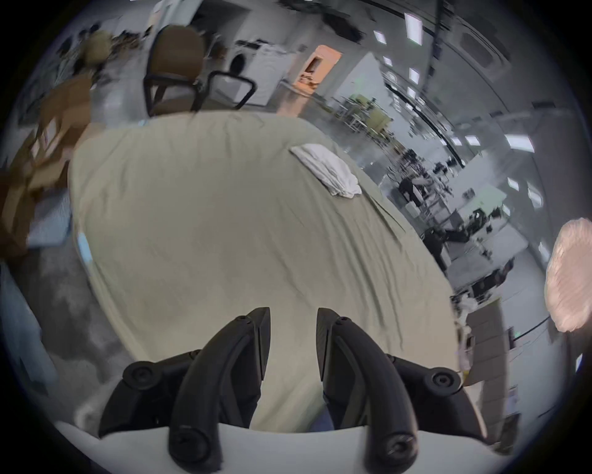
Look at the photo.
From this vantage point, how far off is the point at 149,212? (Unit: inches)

The point at 149,212 sits about 8.8 inches away.

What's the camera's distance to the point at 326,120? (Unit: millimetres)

I'd say 3695 millimetres.

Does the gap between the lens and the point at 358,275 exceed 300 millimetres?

Yes

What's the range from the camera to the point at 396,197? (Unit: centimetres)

That's 305.3 centimetres.

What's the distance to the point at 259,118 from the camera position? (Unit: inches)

It's about 24.4 inches away.

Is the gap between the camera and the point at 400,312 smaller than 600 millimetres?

Yes

